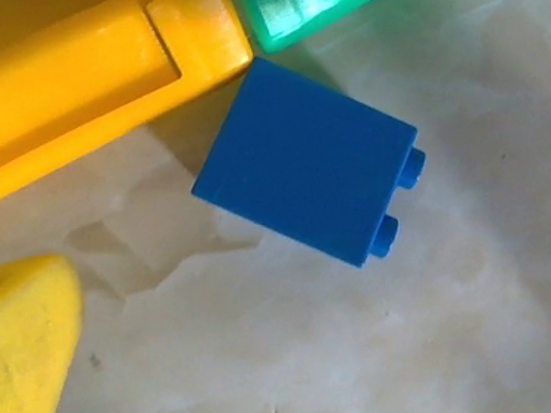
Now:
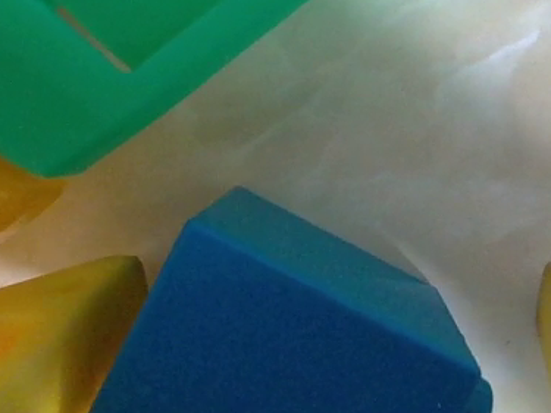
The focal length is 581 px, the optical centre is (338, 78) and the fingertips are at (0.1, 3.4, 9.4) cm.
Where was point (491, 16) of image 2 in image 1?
out of view
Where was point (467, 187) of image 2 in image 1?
[458, 85]
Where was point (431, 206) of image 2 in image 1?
[435, 94]
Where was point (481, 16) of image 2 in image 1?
out of view
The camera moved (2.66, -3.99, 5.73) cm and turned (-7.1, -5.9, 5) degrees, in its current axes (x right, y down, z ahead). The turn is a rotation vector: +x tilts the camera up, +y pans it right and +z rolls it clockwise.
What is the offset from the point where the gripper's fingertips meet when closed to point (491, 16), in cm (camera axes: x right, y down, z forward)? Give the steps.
In image 1: out of view, so can't triangulate
Depth: about 10.0 cm
Right of the camera = (x - centre x) * depth / focal length = (491 - 338) * 10.0 / 581 = 2.6 cm
Down from the camera = (y - centre y) * depth / focal length = (16 - 78) * 10.0 / 581 = -1.1 cm
Offset = (right, down, depth) - fingertips = (2.6, -1.1, 10.0) - (0.1, 3.4, 9.4) = (2.5, -4.5, 0.6) cm
Between the fingers? no
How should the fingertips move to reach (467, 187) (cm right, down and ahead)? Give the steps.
In image 1: (458, 85)
Lens distortion: small
Corrected for the turn = (458, 85) rotated by (7.1, 5.9, -5) degrees = (520, -2)
Shift in y = -2 - 187 = -189 px
Pixels from centre = -2 - 78 = -80 px
Depth = (focal length * move down - pixels from centre * move ahead) / shift = (581 * (-3.99) - (-80) * 5.73) / (-189) = (-2318.19 - (-458.4)) / (-189) = -1859.79 / (-189) = 9.8 cm
Right of the camera = (x - centre x) * depth / focal length = (467 - 338) * 9.8 / 581 = 2.2 cm
Down from the camera = (y - centre y) * depth / focal length = (187 - 78) * 9.8 / 581 = 1.8 cm
Offset = (right, down, depth) - fingertips = (2.2, 1.8, 9.8) - (0.1, 3.4, 9.4) = (2.1, -1.6, 0.4) cm
Between the fingers? maybe
